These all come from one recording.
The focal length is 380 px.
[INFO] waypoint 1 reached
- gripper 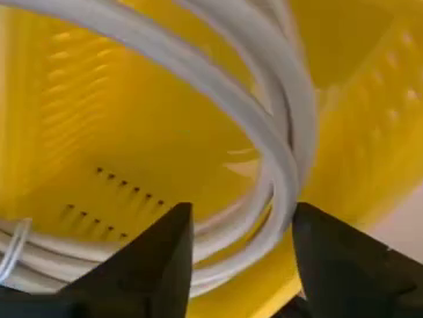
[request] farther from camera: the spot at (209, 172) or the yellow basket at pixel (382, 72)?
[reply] the spot at (209, 172)
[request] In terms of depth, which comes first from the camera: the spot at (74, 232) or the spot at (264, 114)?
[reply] the spot at (264, 114)
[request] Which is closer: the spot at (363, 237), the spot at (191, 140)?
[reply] the spot at (363, 237)
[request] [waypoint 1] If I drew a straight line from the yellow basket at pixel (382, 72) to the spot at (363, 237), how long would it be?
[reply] 73 mm
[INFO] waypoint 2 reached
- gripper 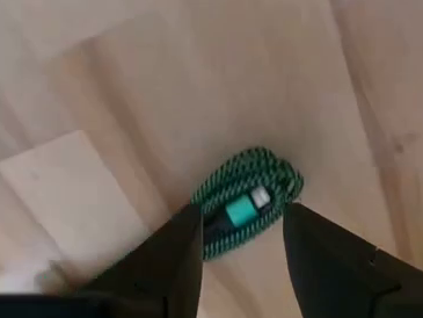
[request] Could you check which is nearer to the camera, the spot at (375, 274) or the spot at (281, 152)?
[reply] the spot at (375, 274)
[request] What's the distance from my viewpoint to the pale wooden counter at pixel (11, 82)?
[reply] 131 mm
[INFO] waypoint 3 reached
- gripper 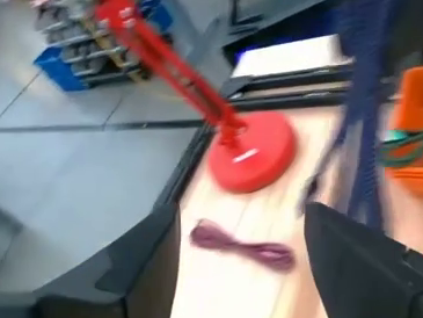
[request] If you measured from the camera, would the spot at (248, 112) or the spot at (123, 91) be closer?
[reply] the spot at (248, 112)
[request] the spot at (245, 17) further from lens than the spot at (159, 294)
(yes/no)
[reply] yes
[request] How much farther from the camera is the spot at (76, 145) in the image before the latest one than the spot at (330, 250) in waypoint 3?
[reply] 53 mm
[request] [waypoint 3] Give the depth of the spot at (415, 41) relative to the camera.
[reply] 127 mm
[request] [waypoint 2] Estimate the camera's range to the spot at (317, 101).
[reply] 129 mm
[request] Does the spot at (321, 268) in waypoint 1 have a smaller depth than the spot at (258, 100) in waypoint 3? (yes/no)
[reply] yes
